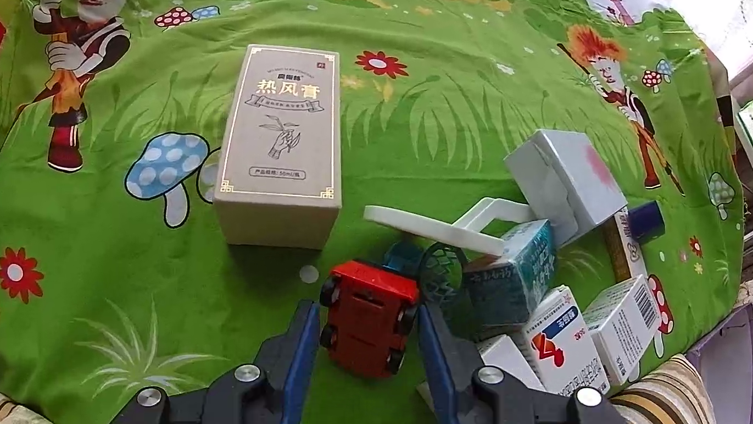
To reach the barcoded carton near (620, 325), the beige carton near (282, 138) would have to move horizontally in the image, toward the right.
To place the green cartoon cloth near (98, 281) at the beige carton near (282, 138), the robot would have to move it horizontally to the right in the image.
The beige carton near (282, 138) lies, in relation to the teal carton near (516, 270), on the left side of it in the image.
In camera directions, the green cartoon cloth near (98, 281) must be moved to the red toy car near (366, 328) by 14 cm to the right, 1 cm down and 0 cm forward.
